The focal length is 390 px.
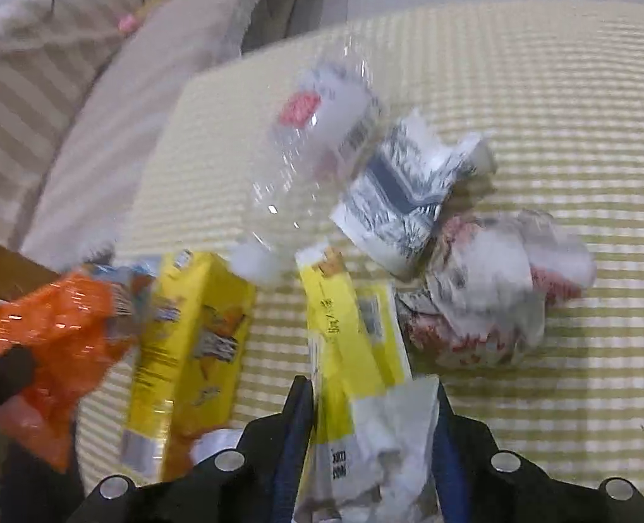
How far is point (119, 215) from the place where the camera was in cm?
50.3

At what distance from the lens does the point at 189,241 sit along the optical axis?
0.304 m

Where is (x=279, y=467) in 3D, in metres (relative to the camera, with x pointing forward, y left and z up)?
(0.073, 0.010, -0.043)

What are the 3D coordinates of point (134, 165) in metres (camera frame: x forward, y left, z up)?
(0.541, 0.292, 0.152)

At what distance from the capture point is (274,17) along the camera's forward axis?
0.946m

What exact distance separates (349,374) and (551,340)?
0.388ft

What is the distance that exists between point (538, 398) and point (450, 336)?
0.213 ft

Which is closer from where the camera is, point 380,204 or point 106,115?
point 380,204

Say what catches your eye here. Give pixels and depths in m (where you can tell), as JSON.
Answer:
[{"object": "clear plastic bottle", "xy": [315, 146]}, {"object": "blue-white wrapper", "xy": [409, 197], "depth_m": 0.188}, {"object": "yellow carton", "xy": [188, 354], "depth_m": 0.195}, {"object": "long yellow wrapper", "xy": [358, 335], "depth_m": 0.117}, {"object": "crumpled red-white paper", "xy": [491, 298]}]

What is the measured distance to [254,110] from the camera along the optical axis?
1.116 ft

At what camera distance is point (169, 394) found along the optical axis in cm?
18.2

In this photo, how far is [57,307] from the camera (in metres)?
0.149

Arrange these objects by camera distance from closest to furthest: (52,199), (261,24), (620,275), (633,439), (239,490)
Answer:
(239,490), (633,439), (620,275), (52,199), (261,24)

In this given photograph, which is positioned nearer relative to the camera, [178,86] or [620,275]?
[620,275]

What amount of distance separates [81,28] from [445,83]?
4.002 feet

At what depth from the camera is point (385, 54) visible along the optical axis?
11.70 inches

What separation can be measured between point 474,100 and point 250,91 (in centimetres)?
22.1

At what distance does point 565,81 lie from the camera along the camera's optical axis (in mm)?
213
